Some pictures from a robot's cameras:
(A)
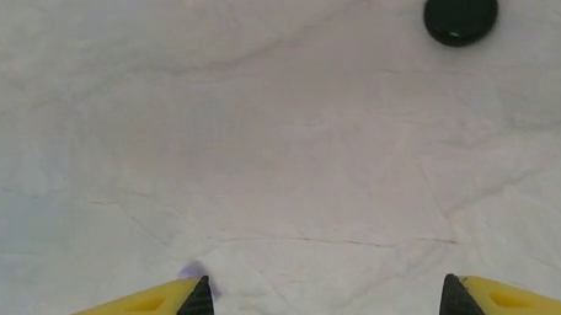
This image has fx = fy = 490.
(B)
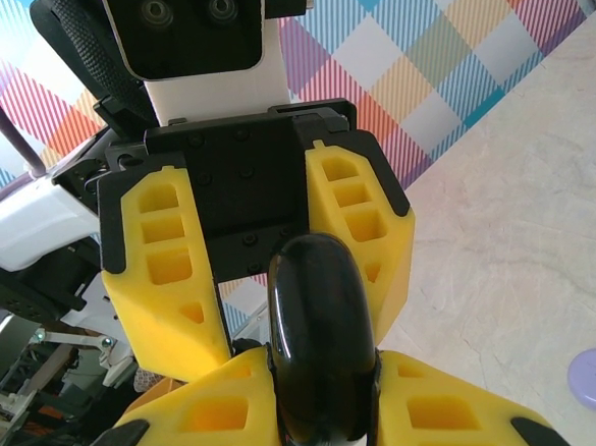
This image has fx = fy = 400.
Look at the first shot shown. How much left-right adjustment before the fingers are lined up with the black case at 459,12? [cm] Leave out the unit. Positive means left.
-9.1
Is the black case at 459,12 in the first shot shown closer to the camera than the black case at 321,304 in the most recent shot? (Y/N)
N
